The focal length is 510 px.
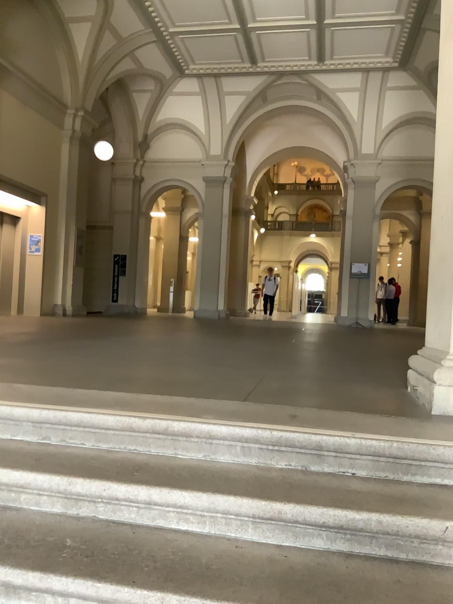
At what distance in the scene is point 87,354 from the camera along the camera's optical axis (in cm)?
381

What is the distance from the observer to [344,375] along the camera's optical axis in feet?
10.8

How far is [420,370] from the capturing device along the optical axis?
275 centimetres

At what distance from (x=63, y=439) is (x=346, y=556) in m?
1.16

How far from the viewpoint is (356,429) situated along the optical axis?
1.94 meters

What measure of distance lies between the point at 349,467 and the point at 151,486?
716 millimetres

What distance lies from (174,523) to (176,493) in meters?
0.10

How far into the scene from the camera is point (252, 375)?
3.16 m

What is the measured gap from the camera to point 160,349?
14.1 ft

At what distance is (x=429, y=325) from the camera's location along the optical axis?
2666 mm

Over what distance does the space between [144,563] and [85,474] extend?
15.8 inches

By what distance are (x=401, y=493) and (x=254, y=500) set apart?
48 cm

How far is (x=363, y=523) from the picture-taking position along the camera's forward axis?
154 cm

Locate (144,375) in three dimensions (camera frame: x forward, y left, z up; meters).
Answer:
(2.96, 0.48, -0.47)

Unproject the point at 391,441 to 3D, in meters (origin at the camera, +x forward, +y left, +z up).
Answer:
(1.85, -0.61, -0.53)

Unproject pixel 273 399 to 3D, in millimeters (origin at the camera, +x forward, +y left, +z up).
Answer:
(2461, -234, -503)

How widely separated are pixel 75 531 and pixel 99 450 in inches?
13.9

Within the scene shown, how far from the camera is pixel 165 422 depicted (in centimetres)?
198
